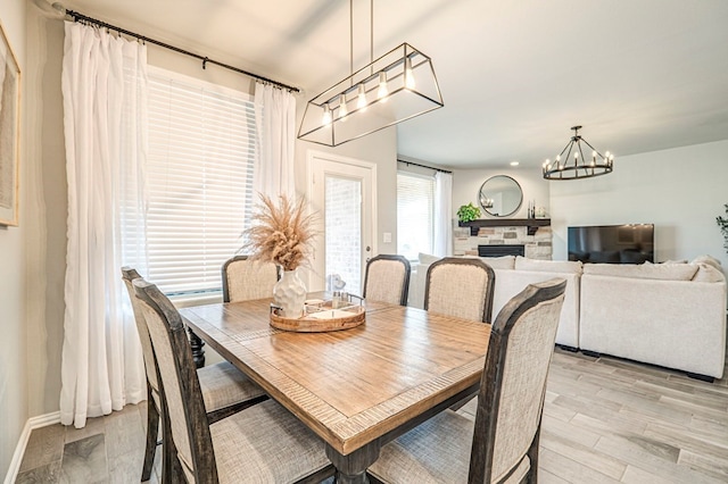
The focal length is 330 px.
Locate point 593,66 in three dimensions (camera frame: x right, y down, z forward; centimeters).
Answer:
(198, -152, 290)

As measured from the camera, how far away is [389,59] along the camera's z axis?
2779mm

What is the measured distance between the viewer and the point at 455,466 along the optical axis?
0.98m

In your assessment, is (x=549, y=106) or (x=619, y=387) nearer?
(x=619, y=387)

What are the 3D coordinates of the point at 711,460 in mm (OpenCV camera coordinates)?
(1783, 1123, 1718)

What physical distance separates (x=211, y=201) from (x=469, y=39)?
94.1 inches

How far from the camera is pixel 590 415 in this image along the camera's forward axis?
218 cm

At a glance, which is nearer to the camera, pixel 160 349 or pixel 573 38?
pixel 160 349

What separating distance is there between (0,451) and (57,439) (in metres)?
0.60

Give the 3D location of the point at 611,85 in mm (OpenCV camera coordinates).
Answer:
(2399, -1516, 3246)

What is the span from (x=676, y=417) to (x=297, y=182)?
3.36 metres

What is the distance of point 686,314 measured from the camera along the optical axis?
2695 mm

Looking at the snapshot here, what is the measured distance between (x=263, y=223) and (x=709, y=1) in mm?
3063

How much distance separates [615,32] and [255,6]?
2.53m

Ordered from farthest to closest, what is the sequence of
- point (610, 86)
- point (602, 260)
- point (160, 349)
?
1. point (602, 260)
2. point (610, 86)
3. point (160, 349)

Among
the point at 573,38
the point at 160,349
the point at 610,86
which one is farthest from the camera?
the point at 610,86

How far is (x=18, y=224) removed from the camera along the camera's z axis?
1.81 meters

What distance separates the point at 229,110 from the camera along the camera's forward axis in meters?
2.89

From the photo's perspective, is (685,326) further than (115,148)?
Yes

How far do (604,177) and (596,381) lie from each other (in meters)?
4.94

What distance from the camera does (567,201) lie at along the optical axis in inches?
262

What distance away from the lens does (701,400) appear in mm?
2346

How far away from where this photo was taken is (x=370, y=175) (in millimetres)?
3982
